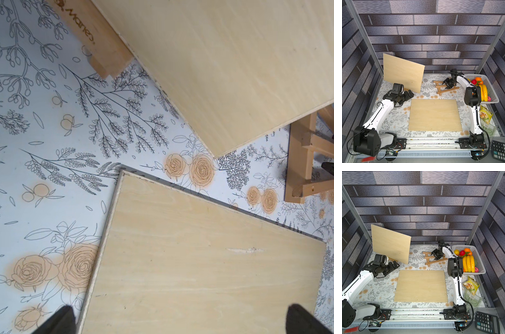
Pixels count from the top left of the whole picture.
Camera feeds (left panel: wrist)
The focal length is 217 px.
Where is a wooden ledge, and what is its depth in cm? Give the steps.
Position in the image: (99, 43)
Endpoints: (79, 40), (105, 19)
Size in pixels = √((105 − 79)² + (40 − 19)²) = 33 px
True size ≈ 2.4 cm
Depth = focal length × true size / size in pixels = 217 × 2.4 / 33 = 15.8 cm
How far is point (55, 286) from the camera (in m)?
0.20
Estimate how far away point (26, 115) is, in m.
0.18
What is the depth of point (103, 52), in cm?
16.5
